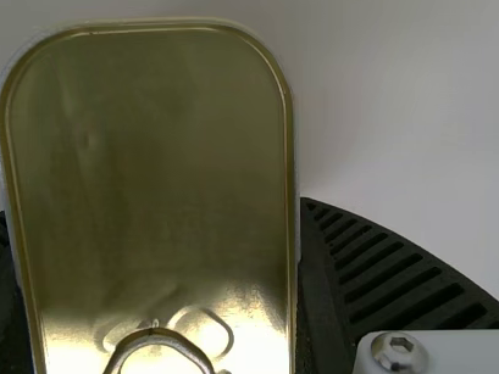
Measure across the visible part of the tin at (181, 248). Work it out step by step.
Actual size ≈ 5.2 cm
Edges: (14, 256), (293, 243)
Apparent size = √((293 - 14)² + (256 - 243)²) = 279 px
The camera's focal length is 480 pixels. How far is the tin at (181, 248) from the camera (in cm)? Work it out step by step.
Distance = focal length · actual size / apparent size = 480 · 5.2 / 279 = 8.9 cm
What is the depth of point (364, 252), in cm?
9.3
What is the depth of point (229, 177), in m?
0.089
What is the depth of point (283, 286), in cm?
9.3
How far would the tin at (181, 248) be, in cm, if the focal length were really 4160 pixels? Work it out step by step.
Distance = focal length · actual size / apparent size = 4160 · 5.2 / 279 = 77.5 cm
